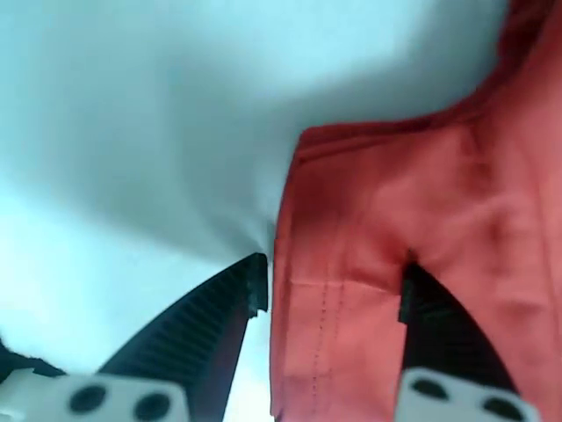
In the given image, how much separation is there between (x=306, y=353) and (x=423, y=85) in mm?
88

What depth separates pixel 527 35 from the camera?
0.287 feet

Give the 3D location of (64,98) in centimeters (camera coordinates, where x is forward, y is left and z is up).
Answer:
(10.0, 5.3, 2.7)

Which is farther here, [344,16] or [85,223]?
[85,223]

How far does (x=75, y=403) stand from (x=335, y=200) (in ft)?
0.251

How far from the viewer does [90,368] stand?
0.501ft

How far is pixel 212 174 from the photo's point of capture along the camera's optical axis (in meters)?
0.106

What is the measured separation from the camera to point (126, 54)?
0.300 ft

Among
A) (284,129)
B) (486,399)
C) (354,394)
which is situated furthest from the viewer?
(354,394)

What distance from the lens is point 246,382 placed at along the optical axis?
0.151 metres

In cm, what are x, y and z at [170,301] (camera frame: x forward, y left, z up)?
(13.2, 3.5, -3.1)

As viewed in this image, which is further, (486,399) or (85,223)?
(85,223)

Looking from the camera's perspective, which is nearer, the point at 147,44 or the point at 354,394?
the point at 147,44

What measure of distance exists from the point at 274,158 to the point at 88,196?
5.6 centimetres

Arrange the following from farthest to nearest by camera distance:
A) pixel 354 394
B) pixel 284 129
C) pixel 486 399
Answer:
pixel 354 394, pixel 284 129, pixel 486 399

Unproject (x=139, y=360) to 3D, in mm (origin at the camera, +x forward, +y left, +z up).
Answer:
(86, 29, -33)

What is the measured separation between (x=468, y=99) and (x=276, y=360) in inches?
3.86

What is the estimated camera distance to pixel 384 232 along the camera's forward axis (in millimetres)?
114

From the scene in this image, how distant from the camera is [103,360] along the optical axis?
5.89 inches

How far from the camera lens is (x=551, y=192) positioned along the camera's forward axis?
0.105m

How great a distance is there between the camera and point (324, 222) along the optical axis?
0.379 ft

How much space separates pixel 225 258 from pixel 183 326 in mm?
29

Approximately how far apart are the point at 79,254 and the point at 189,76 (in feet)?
0.230
